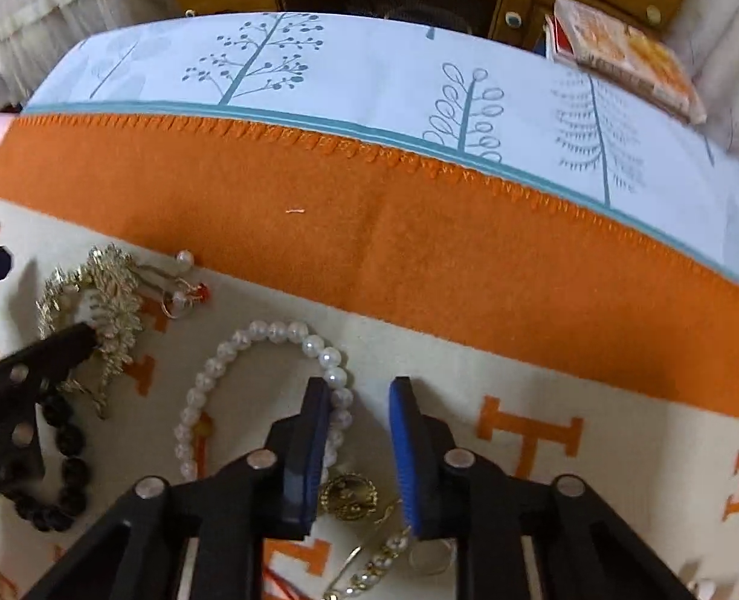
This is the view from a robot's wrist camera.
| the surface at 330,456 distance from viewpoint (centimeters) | 12.3 |
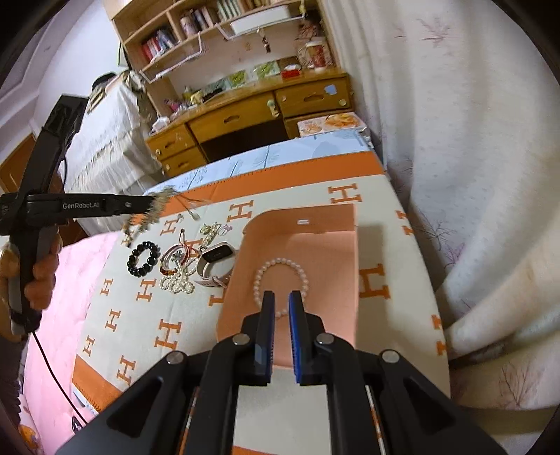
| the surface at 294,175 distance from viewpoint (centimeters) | 38.0 |
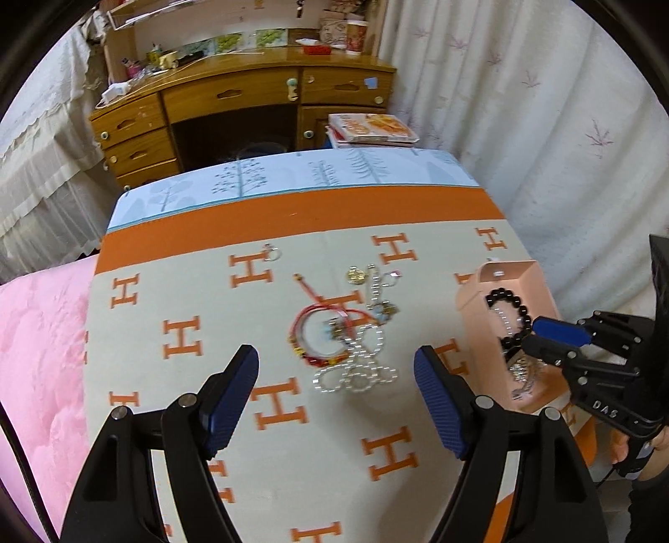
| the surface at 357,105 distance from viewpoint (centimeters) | 80.2 |
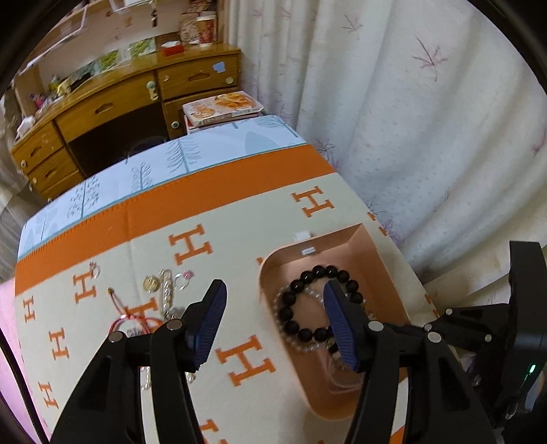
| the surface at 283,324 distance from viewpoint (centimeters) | 19.8 |
